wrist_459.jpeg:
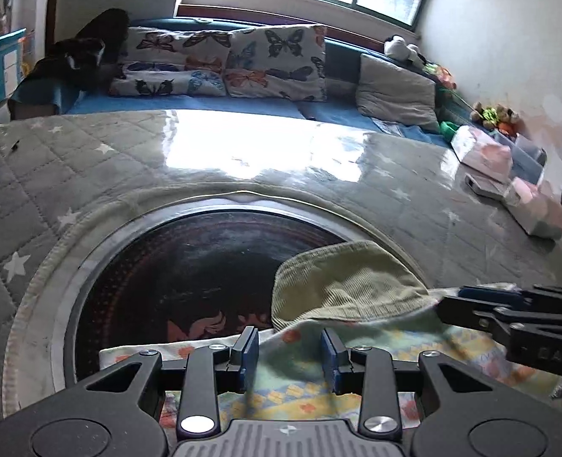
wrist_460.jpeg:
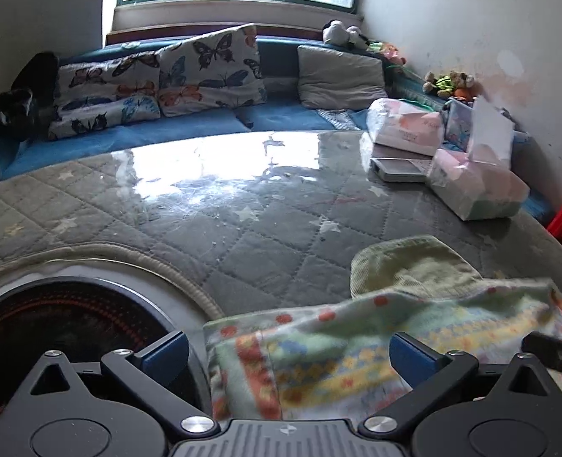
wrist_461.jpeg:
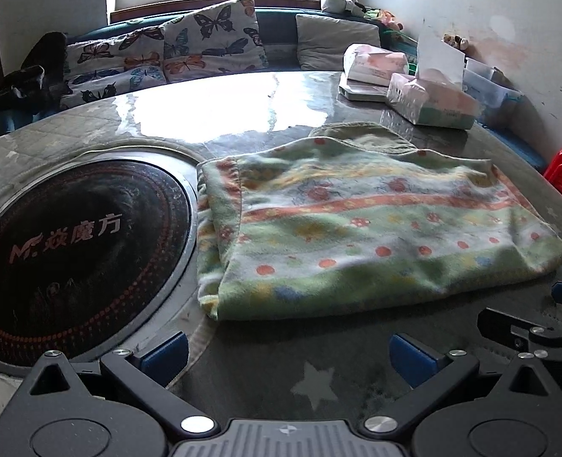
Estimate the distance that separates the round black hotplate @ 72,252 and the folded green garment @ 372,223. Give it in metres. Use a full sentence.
The Euclidean distance from the round black hotplate @ 72,252 to the folded green garment @ 372,223 measures 0.218 m.
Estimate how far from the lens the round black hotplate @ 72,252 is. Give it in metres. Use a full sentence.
The distance from the camera to the round black hotplate @ 72,252 is 0.201 m.
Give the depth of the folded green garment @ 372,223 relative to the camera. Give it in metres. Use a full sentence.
The folded green garment @ 372,223 lies at roughly 0.196 m from the camera.
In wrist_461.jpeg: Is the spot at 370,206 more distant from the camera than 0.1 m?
yes
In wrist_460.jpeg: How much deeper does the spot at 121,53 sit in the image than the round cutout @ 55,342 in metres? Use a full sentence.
Relative to the round cutout @ 55,342, the spot at 121,53 is further back by 1.195 m.
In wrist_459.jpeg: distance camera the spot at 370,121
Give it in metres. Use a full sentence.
As far as I can tell, the spot at 370,121 is 1.611 m from the camera.
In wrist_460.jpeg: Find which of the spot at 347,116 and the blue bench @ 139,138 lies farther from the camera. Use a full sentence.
In terms of distance to the camera, between the spot at 347,116 and the blue bench @ 139,138 the larger belongs to the spot at 347,116.
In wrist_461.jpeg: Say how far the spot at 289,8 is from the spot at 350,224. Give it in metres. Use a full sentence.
The spot at 289,8 and the spot at 350,224 sit about 2.251 m from each other.
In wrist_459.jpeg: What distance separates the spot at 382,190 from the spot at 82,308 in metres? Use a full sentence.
Between the spot at 382,190 and the spot at 82,308, the distance is 0.309 m.
